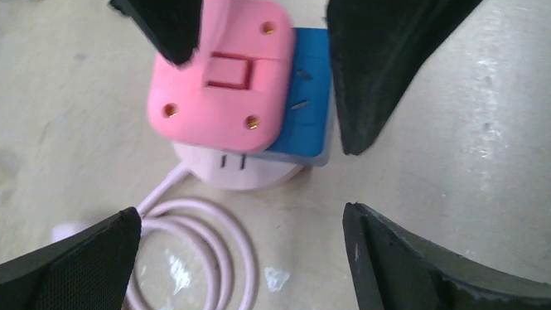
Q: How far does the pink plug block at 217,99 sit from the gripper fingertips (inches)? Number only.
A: 1.9
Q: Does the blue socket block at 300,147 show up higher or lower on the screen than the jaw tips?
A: higher
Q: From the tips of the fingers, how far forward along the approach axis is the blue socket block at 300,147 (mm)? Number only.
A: 25
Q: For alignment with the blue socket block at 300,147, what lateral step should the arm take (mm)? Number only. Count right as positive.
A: 23
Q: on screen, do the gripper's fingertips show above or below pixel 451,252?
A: above
